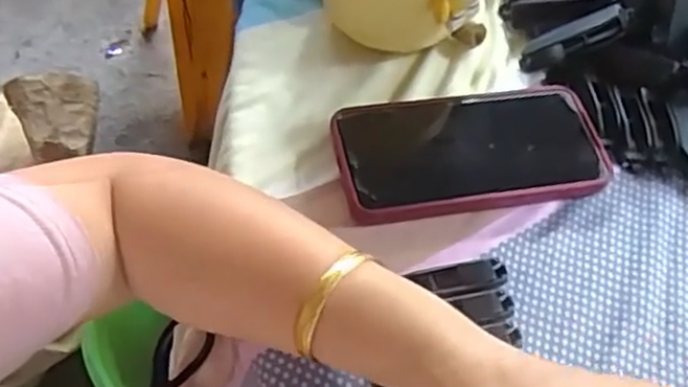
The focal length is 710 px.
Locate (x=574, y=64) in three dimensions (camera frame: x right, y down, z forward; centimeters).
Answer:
(15.5, -8.7, 47.6)

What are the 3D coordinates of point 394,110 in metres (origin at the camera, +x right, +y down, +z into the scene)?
(0.031, -0.051, 0.432)

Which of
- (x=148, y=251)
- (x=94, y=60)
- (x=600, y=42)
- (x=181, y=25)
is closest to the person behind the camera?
(x=148, y=251)

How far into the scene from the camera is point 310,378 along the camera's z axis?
347 mm

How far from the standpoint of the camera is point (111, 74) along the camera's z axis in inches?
63.53

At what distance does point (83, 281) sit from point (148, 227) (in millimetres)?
38

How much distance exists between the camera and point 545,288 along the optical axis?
394mm

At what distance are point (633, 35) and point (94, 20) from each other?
1484 millimetres

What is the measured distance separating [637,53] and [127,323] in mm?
715

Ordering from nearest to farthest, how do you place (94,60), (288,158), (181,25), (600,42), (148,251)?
1. (148,251)
2. (288,158)
3. (600,42)
4. (181,25)
5. (94,60)

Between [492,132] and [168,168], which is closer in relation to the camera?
[168,168]

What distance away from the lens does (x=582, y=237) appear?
414 mm

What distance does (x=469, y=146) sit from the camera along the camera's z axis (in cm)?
42.5

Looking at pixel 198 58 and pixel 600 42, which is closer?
pixel 600 42

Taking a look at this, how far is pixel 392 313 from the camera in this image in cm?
28.4

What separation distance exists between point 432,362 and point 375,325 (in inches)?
1.13

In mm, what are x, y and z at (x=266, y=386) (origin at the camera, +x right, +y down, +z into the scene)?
(-38, 95, 349)

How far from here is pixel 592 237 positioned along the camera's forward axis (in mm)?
414

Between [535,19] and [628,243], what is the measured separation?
0.17m

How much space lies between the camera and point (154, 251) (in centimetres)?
33.8

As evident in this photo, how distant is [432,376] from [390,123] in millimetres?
193

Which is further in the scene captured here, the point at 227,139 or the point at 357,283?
the point at 227,139

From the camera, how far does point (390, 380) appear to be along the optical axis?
0.957 feet
